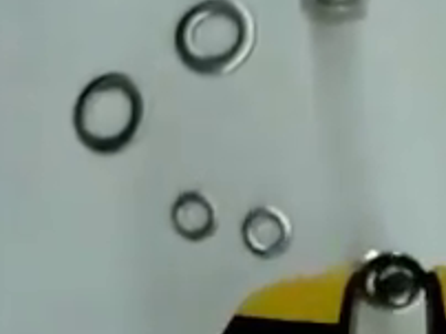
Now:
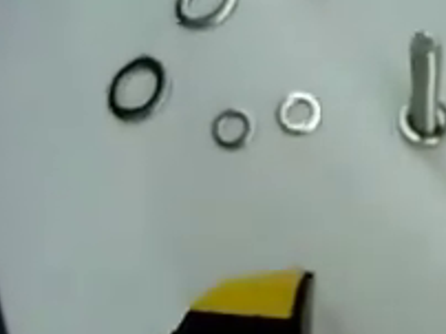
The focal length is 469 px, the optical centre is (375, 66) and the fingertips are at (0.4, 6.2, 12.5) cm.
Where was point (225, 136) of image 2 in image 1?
[184, 222]
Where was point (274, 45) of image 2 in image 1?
[271, 133]
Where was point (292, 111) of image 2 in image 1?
[261, 226]
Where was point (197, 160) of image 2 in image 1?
[148, 234]
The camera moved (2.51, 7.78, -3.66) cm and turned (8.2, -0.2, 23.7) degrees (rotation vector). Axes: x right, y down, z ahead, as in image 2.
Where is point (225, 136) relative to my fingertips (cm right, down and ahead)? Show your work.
In image 1: (184, 222)
Lens distortion: too large to triangulate
Depth by eye ≈ 19.1 cm
Right of the camera ≈ -6.4 cm
Down from the camera ≈ 3.0 cm
From the fingertips = (right, down, depth) - fingertips = (-6.4, 3.0, 19.1) - (0.4, 6.2, 12.5) = (-6.8, -3.2, 6.6) cm
Between the fingers? no
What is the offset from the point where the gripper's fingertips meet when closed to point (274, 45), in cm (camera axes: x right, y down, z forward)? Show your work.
In image 1: (271, 133)
Lens distortion: small
Corrected for the turn = (271, 133) rotated by (-8.2, 0.2, -23.7) degrees = (320, 239)
Shift in y = 239 - 45 = 194 px
Pixels from centre = 239 - 66 = 173 px
Depth = (focal length · move down - pixels from centre · move ahead) / shift = (469 · 7.78 - 173 · (-3.66)) / 194 = (3648.82 - (-633.18)) / 194 = 4282 / 194 = 22.1 cm
Right of the camera = (x - centre x) · depth / focal length = (274 - 375) · 22.1 / 469 = -4.8 cm
Down from the camera = (y - centre y) · depth / focal length = (45 - 66) · 22.1 / 469 = -1.0 cm
From the fingertips = (right, down, depth) - fingertips = (-4.8, -1.0, 22.1) - (0.4, 6.2, 12.5) = (-5.2, -7.2, 9.6) cm
Between the fingers? no
